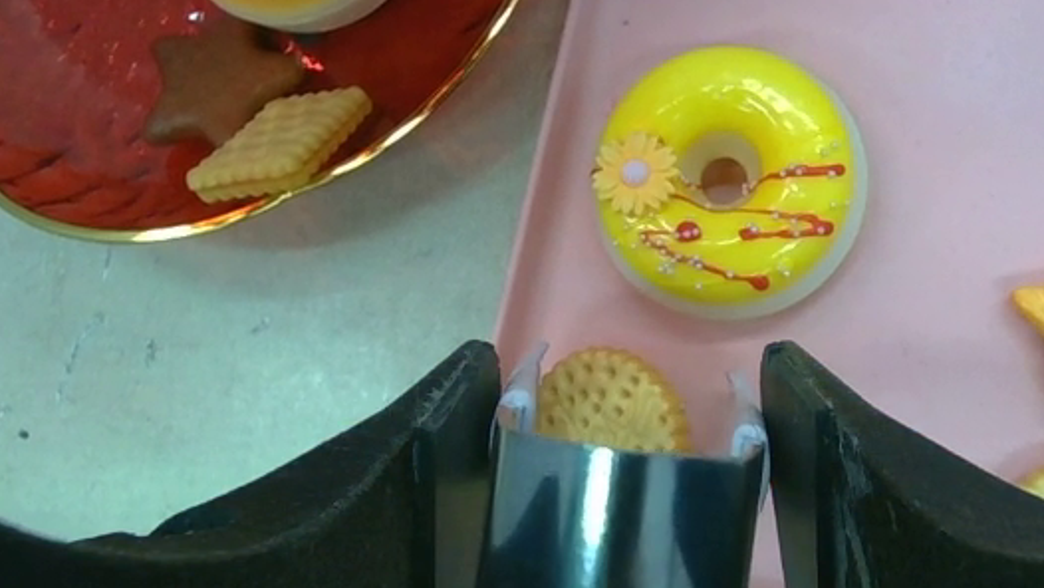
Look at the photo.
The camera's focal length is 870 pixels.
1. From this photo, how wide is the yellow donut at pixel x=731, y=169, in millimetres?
65 millimetres
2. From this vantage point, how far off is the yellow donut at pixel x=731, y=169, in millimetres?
214 millimetres
